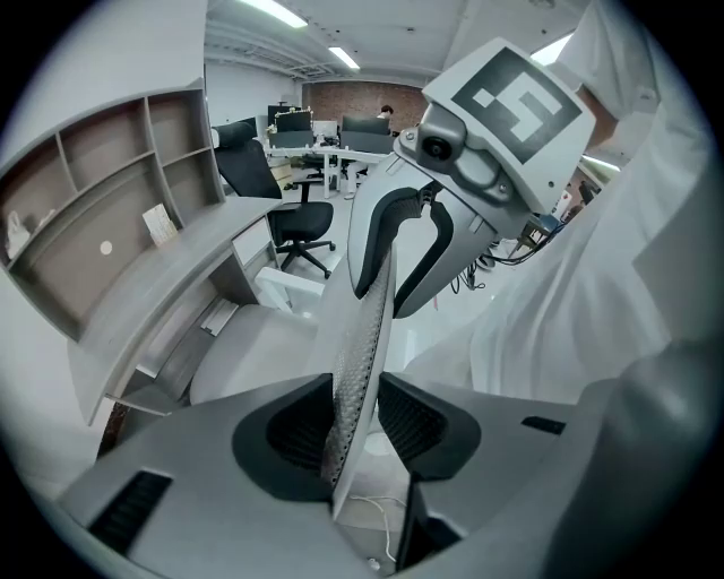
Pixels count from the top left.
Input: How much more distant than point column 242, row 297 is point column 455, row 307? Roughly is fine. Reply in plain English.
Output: How much farther point column 455, row 307 is than point column 242, row 297 from the camera: 50 cm.
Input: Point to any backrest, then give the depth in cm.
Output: column 360, row 338, 10 cm
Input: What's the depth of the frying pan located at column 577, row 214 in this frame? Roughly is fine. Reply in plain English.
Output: I can't find the frying pan in this picture.
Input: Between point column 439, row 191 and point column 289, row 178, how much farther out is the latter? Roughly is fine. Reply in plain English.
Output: The range offset of point column 289, row 178 beyond point column 439, row 191 is 253 cm.
